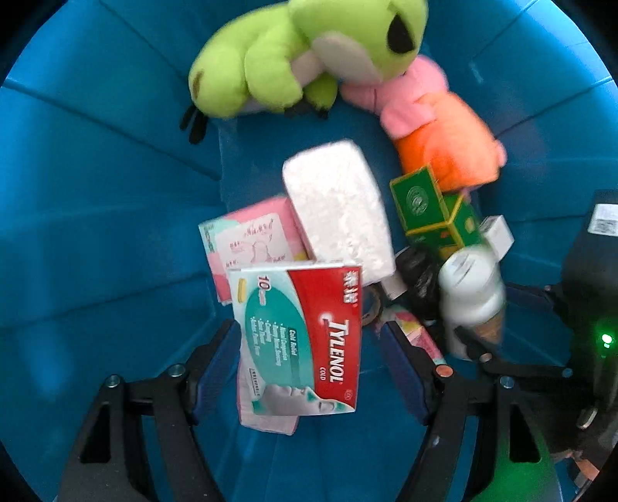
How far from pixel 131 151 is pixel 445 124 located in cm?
24.0

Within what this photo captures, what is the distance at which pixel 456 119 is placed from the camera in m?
0.14

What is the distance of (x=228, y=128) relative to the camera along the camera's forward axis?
0.22 meters

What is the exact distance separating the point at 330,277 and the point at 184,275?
0.14 meters

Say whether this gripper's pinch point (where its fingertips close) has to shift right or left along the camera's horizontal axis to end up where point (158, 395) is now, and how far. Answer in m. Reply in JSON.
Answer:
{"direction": "left", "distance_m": 0.049}

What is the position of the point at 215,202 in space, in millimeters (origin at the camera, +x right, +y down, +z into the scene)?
(-97, -62, 231)

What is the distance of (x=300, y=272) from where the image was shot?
0.11m

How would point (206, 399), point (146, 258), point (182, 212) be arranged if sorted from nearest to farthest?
1. point (206, 399)
2. point (146, 258)
3. point (182, 212)

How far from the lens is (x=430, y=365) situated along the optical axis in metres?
0.07

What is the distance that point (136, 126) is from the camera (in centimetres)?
12.0

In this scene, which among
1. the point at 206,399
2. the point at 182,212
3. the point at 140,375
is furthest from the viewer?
the point at 182,212

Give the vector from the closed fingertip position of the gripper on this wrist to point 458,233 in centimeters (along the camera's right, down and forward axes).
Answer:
(11.5, -5.7, 2.4)

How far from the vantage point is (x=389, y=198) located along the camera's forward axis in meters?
0.22

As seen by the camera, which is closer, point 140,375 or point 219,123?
point 140,375

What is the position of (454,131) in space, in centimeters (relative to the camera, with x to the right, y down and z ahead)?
(11.8, -10.5, 14.3)

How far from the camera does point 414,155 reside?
167mm

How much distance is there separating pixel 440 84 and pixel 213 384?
26.8 cm

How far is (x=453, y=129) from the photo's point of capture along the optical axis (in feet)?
0.47

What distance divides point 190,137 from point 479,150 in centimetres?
26.3

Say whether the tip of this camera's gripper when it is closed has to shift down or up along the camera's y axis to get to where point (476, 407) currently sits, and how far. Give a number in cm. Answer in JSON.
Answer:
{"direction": "down", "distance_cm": 1.8}

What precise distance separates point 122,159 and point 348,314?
0.566 ft

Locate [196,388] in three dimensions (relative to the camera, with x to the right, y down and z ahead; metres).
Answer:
(-0.038, 0.043, 0.065)

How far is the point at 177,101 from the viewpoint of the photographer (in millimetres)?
158

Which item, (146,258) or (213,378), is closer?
(213,378)

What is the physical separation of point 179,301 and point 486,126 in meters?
0.34

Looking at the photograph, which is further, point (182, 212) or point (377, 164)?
point (377, 164)

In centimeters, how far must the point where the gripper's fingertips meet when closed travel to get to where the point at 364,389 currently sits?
16.4
